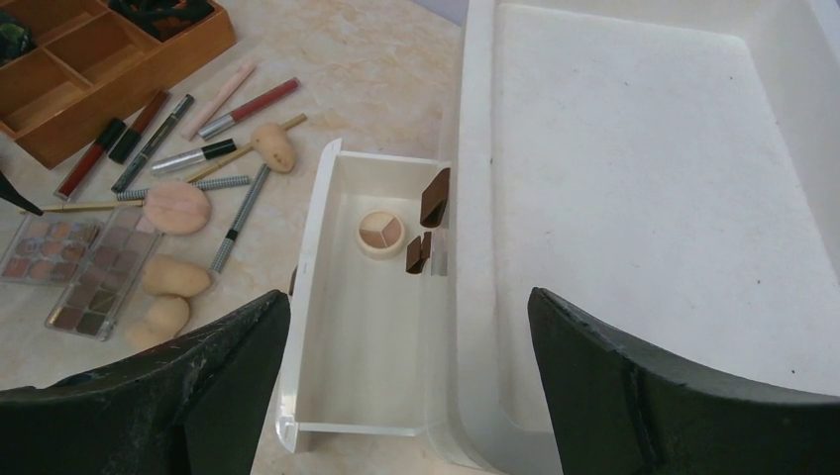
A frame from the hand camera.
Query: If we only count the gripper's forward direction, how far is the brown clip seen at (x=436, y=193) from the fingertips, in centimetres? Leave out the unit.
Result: 9.3
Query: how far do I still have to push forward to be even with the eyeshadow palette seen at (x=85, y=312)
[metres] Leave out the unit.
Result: 0.119
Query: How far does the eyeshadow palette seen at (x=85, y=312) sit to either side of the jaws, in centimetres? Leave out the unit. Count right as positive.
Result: -30.0
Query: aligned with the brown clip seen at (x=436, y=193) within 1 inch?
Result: No.
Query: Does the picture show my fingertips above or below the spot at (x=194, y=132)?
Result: Below.
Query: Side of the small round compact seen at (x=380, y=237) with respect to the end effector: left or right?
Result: left
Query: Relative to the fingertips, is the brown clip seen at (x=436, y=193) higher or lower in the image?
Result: Higher.
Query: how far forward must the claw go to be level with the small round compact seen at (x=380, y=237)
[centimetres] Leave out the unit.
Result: 19.7
